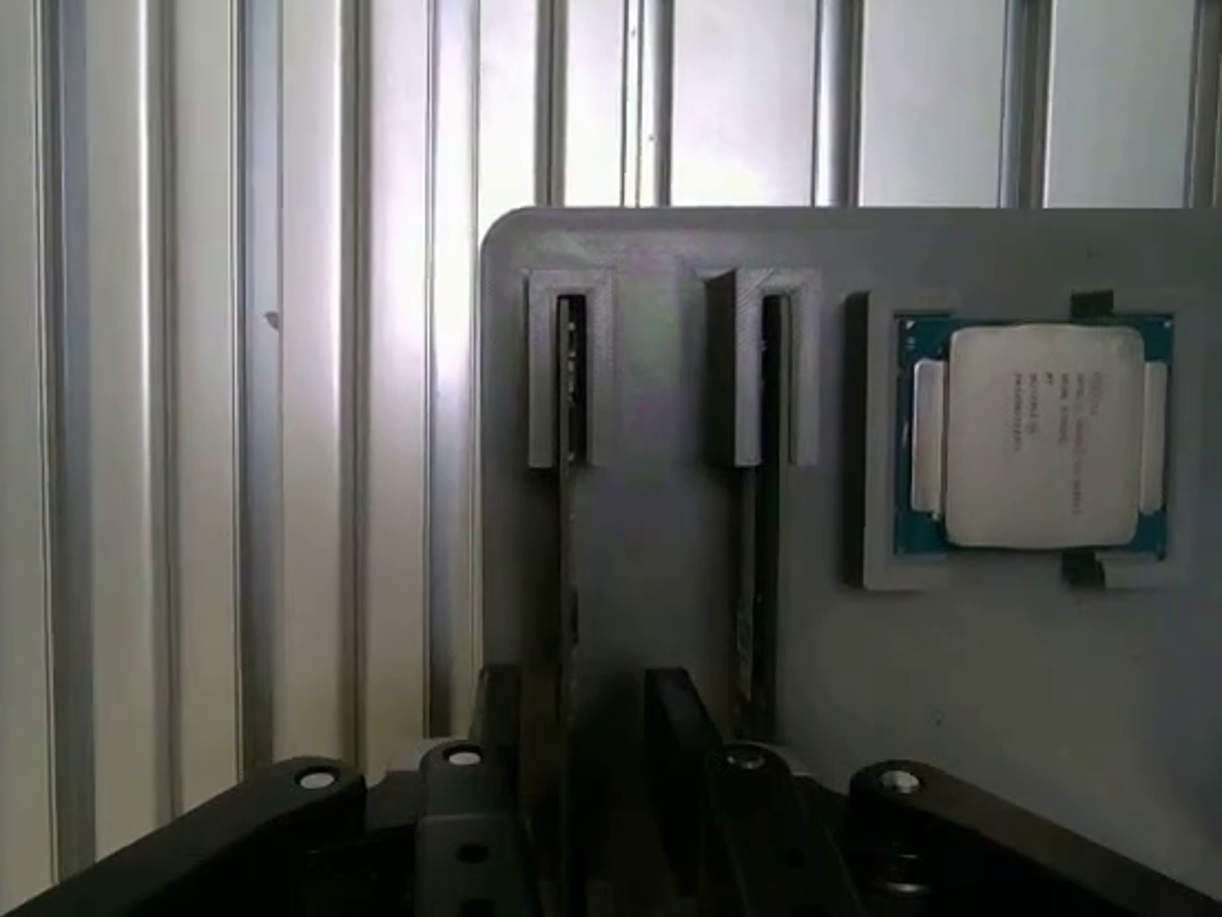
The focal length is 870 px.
How wide should I open the fingers to get around the square silver processor at (1041, 437)? (in cm)
Around 4.1 centimeters.

How far back from the lens is the grey holder block at (665, 557)? (in cm)
Around 17.6 centimeters.

Tell me the distance between the camera and the square silver processor at (1041, 437). (in cm)
Around 16.2 centimeters.

